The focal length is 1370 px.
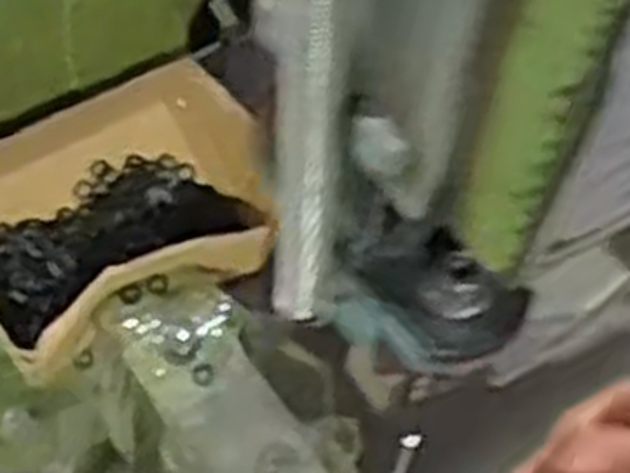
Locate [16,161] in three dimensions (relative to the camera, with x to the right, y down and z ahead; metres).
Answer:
(-0.135, -0.034, 0.617)

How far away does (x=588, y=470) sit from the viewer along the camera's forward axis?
1.192 ft

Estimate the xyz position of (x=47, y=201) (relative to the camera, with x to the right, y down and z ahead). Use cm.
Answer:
(-12.3, -1.6, 63.1)

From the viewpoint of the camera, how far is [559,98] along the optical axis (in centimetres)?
18.2

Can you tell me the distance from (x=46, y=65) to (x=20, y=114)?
0.094ft

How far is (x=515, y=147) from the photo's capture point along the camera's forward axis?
19.5 cm

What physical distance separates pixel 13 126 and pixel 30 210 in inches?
1.68

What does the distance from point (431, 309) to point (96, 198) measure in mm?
403

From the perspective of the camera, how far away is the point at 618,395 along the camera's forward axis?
0.386 meters

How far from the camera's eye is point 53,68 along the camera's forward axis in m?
0.597

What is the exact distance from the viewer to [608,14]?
6.53 inches

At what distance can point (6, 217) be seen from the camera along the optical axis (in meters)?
0.628

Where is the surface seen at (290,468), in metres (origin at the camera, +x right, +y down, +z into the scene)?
(-0.010, 0.093, 0.547)

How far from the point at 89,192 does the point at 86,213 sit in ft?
0.033

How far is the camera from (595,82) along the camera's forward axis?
0.175 meters

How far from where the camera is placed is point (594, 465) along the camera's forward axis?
0.364m
